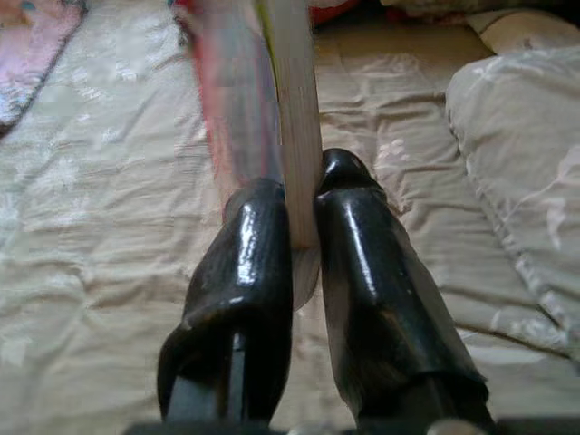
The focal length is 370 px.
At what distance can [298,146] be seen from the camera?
77mm

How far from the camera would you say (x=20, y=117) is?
743mm

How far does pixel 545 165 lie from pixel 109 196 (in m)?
0.608

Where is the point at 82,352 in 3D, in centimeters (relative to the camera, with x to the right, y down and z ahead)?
(-23.0, 15.8, 41.0)

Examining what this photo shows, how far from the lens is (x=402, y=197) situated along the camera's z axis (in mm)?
536

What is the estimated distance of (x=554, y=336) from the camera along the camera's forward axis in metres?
0.363

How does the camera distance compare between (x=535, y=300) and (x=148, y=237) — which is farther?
(x=148, y=237)

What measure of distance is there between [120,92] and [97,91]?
5.6cm

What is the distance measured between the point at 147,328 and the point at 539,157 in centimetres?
50.4

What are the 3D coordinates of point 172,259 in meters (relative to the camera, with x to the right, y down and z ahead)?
(-0.153, 0.063, 0.488)

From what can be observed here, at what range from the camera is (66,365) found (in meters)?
0.402

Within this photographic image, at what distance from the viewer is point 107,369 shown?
0.395m

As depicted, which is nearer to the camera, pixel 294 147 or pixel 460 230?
pixel 294 147

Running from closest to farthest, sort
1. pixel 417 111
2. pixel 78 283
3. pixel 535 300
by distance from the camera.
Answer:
pixel 535 300 < pixel 78 283 < pixel 417 111

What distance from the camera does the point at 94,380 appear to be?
388 millimetres

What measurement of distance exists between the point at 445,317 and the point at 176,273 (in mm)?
438

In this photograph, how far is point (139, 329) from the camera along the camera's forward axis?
42.4 cm

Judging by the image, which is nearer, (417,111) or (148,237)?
(148,237)

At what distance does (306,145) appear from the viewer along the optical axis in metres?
0.077

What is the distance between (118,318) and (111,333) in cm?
1.9

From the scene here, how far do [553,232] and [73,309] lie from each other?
55.6cm

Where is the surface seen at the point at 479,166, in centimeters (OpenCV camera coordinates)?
(26.8, -6.5, 50.2)

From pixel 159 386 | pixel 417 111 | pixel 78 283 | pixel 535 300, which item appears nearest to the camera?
pixel 159 386
